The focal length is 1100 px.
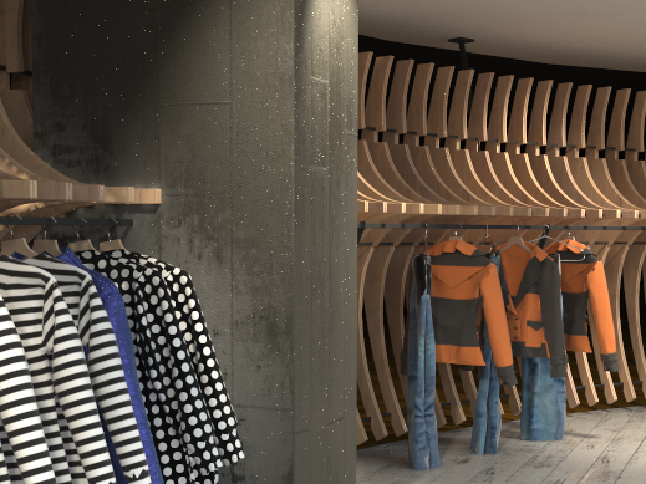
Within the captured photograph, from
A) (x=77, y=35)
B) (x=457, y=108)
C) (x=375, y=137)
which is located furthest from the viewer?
(x=457, y=108)

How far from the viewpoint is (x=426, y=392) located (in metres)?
6.42

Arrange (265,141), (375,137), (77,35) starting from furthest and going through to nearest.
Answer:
(375,137), (77,35), (265,141)

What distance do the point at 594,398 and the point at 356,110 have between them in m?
4.45

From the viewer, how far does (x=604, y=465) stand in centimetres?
644

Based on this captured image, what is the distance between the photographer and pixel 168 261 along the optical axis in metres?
4.23

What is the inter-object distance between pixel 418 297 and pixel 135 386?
3001 mm

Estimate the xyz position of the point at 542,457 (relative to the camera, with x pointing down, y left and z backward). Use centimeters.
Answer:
(133, -136, -670)

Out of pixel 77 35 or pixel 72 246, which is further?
pixel 77 35

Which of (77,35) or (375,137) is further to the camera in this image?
(375,137)

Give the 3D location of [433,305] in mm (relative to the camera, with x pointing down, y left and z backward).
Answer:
(394, -688, -6813)

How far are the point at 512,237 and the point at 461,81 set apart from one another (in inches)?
45.4

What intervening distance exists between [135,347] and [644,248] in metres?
5.71

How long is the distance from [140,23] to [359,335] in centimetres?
323

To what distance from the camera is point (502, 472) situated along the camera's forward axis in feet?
20.7

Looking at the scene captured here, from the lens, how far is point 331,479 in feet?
14.3

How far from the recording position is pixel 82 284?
351 centimetres

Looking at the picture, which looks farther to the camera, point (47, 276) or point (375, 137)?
point (375, 137)

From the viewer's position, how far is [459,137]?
771 centimetres

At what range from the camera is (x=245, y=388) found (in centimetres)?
411

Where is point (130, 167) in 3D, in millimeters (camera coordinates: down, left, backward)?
(-279, 727, -4285)

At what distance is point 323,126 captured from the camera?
168 inches

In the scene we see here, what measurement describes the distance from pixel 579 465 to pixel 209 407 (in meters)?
3.27
